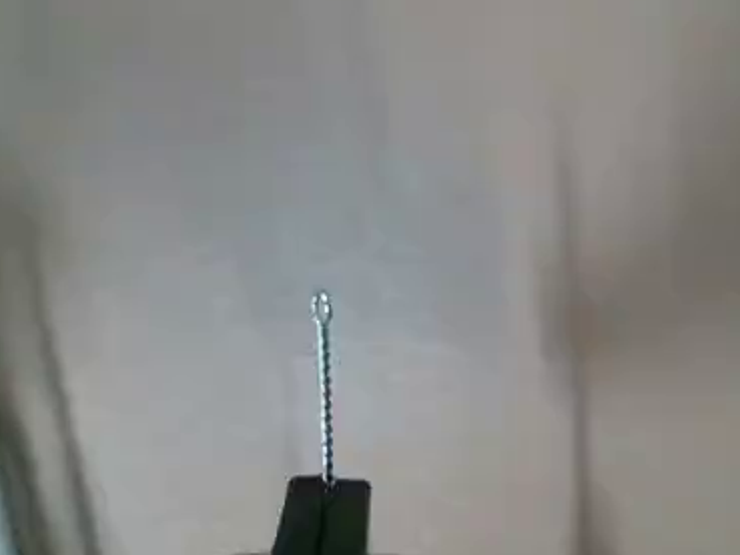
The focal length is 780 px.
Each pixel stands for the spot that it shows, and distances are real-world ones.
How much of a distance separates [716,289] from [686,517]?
56 millimetres

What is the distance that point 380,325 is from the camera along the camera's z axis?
20.2cm

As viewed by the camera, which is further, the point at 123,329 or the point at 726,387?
the point at 123,329

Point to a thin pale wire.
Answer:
(321,383)

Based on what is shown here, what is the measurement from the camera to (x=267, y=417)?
0.757 feet

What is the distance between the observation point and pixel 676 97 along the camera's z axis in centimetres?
15.1

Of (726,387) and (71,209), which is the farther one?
(71,209)

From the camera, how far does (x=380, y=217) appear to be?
0.628ft

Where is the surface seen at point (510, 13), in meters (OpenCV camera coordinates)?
(0.030, -0.056, 0.161)

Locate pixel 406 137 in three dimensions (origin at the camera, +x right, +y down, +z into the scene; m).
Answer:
(0.008, -0.033, 0.181)

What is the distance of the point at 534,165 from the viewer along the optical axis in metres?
0.169

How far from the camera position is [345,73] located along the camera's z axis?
18.3 centimetres

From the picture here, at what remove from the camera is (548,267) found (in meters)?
0.175

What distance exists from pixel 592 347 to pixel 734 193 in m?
0.046

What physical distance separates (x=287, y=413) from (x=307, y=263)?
0.048 metres

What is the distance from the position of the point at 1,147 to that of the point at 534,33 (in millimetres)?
178

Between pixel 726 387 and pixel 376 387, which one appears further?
pixel 376 387

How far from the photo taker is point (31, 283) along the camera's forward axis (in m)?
0.264
